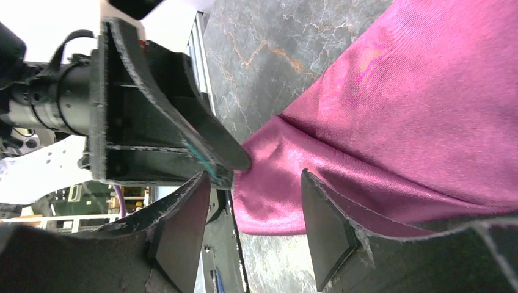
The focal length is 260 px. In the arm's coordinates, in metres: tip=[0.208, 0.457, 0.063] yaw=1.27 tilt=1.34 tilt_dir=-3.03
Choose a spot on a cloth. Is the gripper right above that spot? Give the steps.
Cloth: pixel (400, 127)
Spot straight below the gripper: (324, 181)
Gap right in the picture ≈ 0.058 m
Gap up in the picture ≈ 0.021 m
Picture right, in the arm's axes = (cos(yaw), sin(yaw)) = (cos(1.27), sin(1.27)) = (0.296, 0.955)
Picture up, in the arm's axes = (-sin(yaw), cos(yaw)) = (-0.955, 0.296)
Move = gap right · picture right + gap up · picture up = 0.058 · (0.296, 0.955) + 0.021 · (-0.955, 0.296) = (-0.003, 0.062) m
New position = tip + move = (0.208, 0.457) + (-0.003, 0.062) = (0.205, 0.519) m
Length of the move = √((-0.003)² + 0.062²) = 0.062 m
Lined up (within 0.02 m)? 0.062 ≥ 0.02, so no
